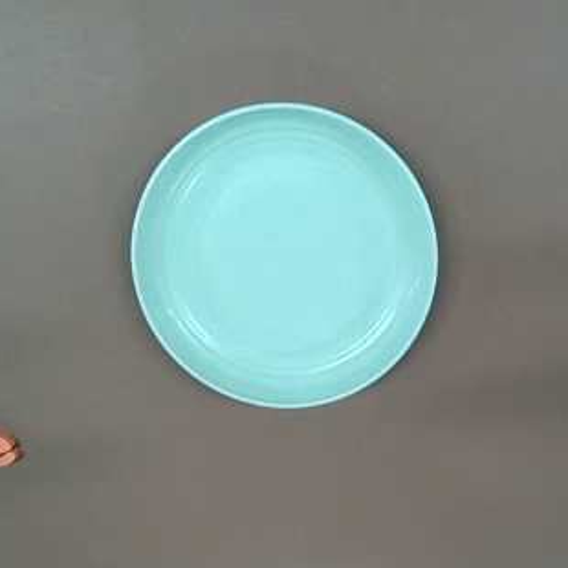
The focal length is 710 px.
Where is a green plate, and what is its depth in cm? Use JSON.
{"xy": [283, 255], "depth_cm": 47.9}
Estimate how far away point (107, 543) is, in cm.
55.9
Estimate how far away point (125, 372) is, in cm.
51.0
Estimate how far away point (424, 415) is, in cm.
52.3
